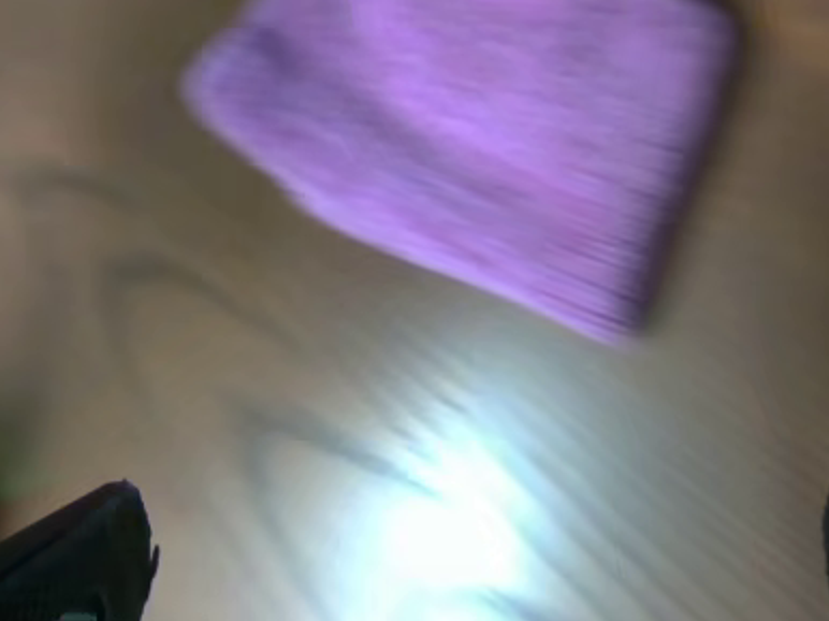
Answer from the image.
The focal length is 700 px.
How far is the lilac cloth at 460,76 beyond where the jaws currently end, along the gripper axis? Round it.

6 inches

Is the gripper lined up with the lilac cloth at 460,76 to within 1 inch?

no

